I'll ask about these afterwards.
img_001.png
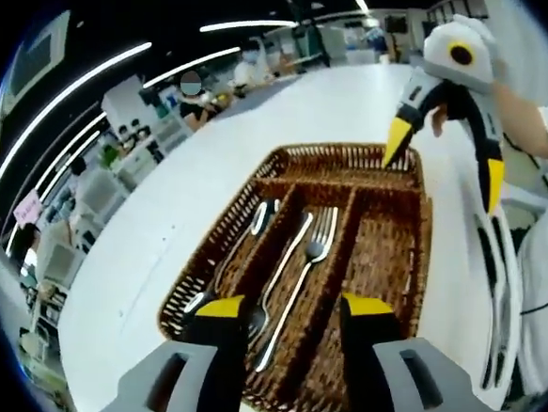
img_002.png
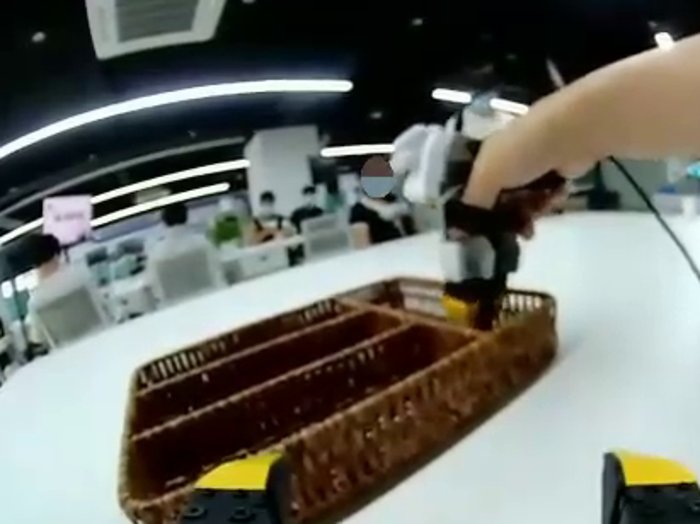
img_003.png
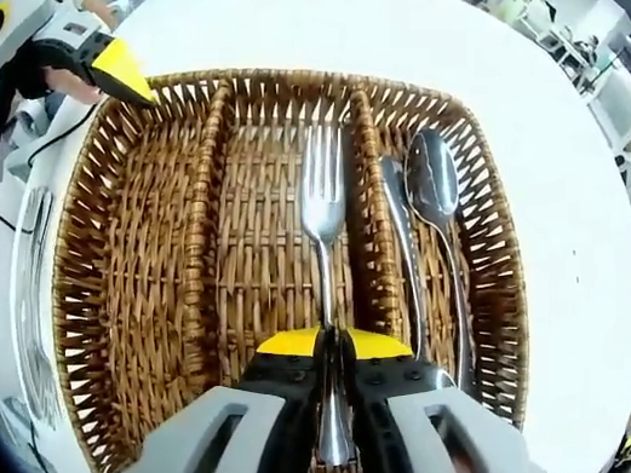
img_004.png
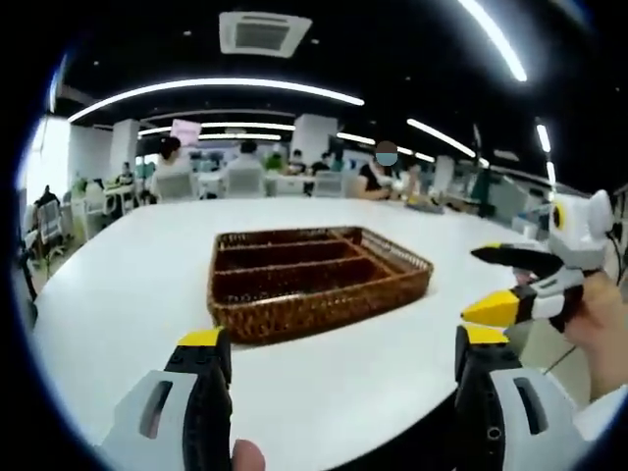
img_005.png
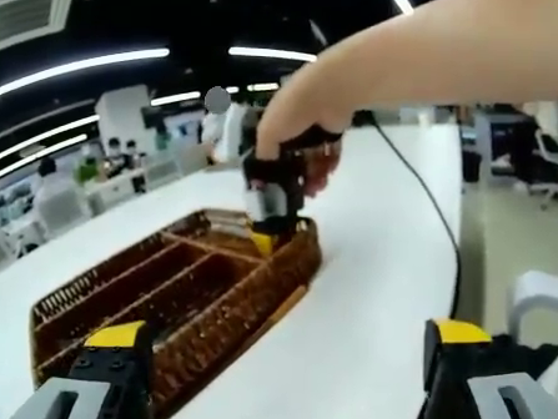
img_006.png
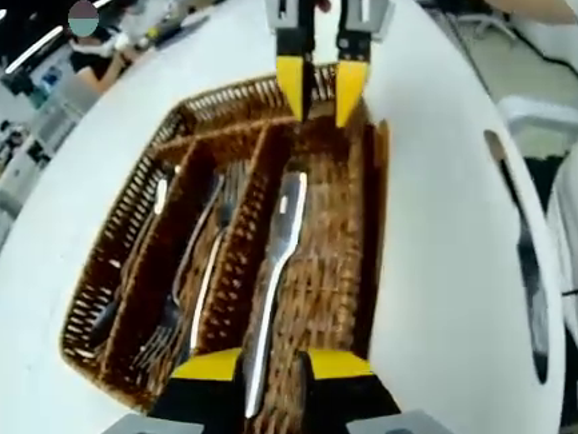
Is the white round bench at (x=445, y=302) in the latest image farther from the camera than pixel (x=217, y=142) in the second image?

nope

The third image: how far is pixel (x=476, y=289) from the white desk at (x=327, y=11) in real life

34 cm

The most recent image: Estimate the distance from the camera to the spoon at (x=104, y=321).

22 cm

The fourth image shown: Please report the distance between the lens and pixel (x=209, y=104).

313 cm

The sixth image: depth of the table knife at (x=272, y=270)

21 cm

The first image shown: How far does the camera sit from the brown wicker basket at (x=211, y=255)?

25 cm

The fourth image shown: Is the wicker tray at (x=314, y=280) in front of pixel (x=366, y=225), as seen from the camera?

yep

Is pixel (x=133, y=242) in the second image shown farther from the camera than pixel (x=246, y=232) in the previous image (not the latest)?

yep

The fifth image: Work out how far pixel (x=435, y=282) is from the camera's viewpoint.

23 cm

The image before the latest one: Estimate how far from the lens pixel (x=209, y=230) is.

46 cm

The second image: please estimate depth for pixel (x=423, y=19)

258 cm

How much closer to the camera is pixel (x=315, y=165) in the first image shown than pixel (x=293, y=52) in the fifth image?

343 cm

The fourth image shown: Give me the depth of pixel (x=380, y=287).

27 cm

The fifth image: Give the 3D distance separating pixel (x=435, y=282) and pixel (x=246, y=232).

27 cm

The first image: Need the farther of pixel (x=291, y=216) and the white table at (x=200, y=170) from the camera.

the white table at (x=200, y=170)

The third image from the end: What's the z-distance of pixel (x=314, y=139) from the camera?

377 cm

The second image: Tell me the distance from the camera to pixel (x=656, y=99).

15 cm

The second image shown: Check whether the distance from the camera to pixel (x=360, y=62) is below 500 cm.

yep

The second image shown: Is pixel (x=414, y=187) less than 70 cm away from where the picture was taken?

yep

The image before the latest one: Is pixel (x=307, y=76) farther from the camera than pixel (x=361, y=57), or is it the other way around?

pixel (x=307, y=76)

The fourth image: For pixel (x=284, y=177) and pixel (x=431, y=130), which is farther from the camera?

pixel (x=431, y=130)

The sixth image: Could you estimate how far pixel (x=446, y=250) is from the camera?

18 cm

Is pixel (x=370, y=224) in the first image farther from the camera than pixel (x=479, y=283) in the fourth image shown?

nope

